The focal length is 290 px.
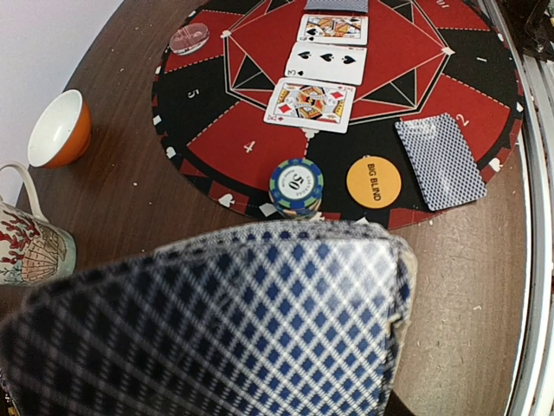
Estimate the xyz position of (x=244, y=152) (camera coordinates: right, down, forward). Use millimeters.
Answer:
(-40, -63, 279)

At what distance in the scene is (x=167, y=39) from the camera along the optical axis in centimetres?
36.7

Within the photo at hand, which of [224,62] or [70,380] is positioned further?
[224,62]

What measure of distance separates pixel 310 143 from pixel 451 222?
148mm

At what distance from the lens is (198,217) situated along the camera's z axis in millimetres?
271

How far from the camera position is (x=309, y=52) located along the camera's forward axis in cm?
29.5

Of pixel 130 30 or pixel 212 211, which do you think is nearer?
pixel 212 211

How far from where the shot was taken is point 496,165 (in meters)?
0.229

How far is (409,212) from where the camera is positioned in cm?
23.4

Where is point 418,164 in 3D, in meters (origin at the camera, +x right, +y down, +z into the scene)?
(0.118, -0.046, 0.237)

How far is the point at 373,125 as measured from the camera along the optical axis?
0.860 ft

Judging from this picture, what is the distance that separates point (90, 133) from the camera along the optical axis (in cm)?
32.5

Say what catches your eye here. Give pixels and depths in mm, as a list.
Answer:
- mat (209, 96): 309 mm

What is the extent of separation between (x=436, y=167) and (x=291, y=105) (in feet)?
0.503

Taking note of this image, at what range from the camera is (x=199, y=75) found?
32.3 centimetres

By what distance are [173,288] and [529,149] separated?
342 millimetres

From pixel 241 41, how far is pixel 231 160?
0.180 m

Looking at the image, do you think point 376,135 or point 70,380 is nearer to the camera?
point 70,380
